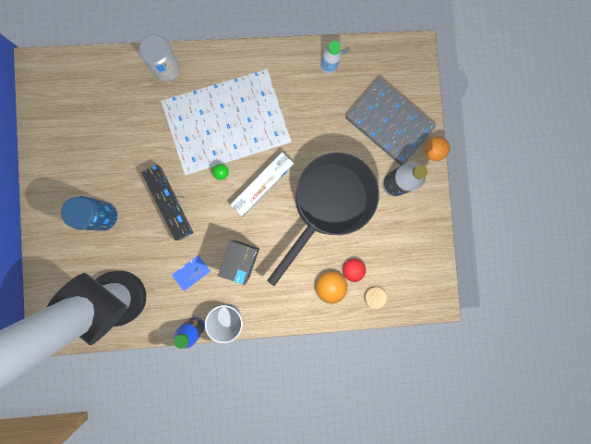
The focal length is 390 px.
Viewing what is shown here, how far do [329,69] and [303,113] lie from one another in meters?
0.132

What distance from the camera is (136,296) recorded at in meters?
0.989

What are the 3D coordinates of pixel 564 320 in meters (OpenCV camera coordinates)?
(1.219, 0.445, 1.788)

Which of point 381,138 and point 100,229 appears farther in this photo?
point 381,138

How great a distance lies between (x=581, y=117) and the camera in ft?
6.033

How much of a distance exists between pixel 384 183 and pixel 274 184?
29.2 centimetres

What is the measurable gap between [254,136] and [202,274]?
390 mm

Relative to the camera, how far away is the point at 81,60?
1.044 metres

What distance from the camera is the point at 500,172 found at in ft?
5.923

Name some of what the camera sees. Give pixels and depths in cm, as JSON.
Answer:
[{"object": "can", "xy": [159, 57], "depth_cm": 94.5}, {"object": "bottle", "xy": [331, 57], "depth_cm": 99.7}, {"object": "ball", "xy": [220, 171], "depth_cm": 100.7}, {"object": "cup", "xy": [223, 324], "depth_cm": 102.7}]

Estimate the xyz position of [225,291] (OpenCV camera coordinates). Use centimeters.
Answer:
(-18.3, 18.3, 103.6)

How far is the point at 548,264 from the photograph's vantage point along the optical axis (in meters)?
1.797

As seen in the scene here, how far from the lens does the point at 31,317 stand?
0.688m

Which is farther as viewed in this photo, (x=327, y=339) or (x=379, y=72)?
(x=327, y=339)

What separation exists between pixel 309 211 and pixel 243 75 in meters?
0.408

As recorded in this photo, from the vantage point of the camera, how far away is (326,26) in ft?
5.888

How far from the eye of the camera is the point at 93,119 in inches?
40.89

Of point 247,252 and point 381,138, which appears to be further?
point 381,138
